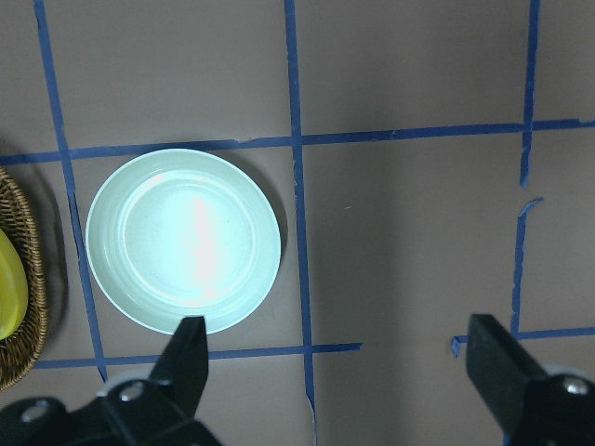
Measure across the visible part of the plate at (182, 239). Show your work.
Actual size: about 19.8 cm
Edges: (85, 241), (279, 241)
Size in pixels = 279 - 85 = 194 px
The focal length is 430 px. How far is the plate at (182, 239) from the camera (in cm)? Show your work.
Depth = focal length * actual size / size in pixels = 430 * 19.8 / 194 = 43.9 cm
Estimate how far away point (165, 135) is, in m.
0.44
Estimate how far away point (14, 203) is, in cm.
43.9
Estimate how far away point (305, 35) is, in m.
0.42
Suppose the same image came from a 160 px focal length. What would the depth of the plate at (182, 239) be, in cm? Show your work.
Depth = focal length * actual size / size in pixels = 160 * 19.8 / 194 = 16.3 cm
